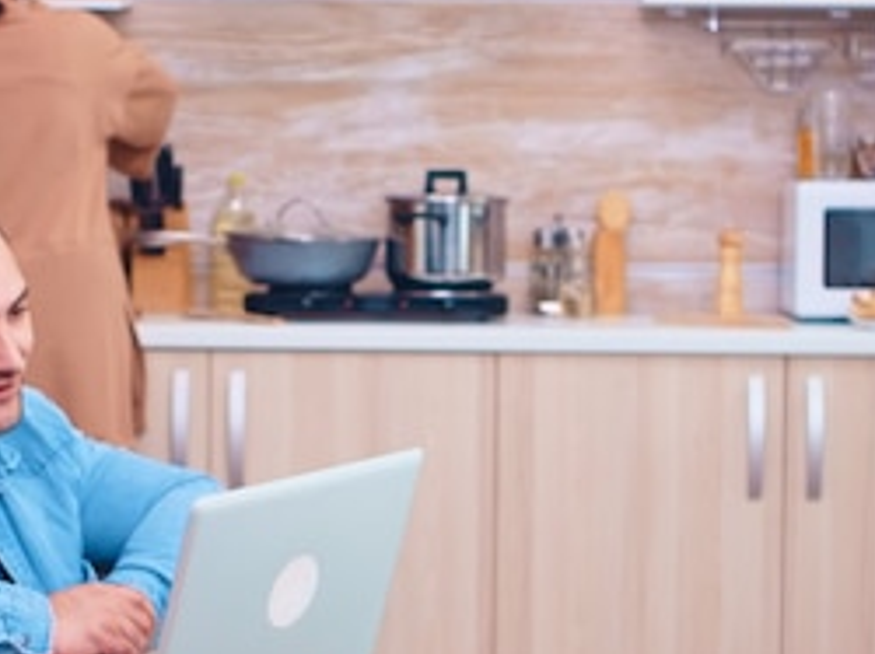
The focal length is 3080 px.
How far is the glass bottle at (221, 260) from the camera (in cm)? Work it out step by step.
Endpoints: (236, 172), (226, 315)
Actual span: about 25.3 cm
Apparent span = sqrt((236 - 226)^2 + (315 - 172)^2) = 143 px
Distance from the camera = focal length * actual span / apparent span = 3080 * 25.3 / 143 = 544.9 cm
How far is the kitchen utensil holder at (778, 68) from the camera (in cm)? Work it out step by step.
Endpoints: (724, 47), (832, 49)
Actual span: about 19.2 cm
Apparent span = sqrt((832 - 724)^2 + (49 - 47)^2) = 108 px
Distance from the camera = focal length * actual span / apparent span = 3080 * 19.2 / 108 = 547.6 cm
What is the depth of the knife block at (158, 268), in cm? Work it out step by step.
Endpoints: (166, 208), (166, 315)
Actual span: about 18.5 cm
Apparent span = 315 - 208 = 107 px
Distance from the camera = focal length * actual span / apparent span = 3080 * 18.5 / 107 = 532.5 cm
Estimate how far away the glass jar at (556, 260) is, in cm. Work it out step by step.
Endpoints: (558, 215), (558, 316)
Actual span: about 17.9 cm
Apparent span = 316 - 215 = 101 px
Distance from the camera = focal length * actual span / apparent span = 3080 * 17.9 / 101 = 545.9 cm
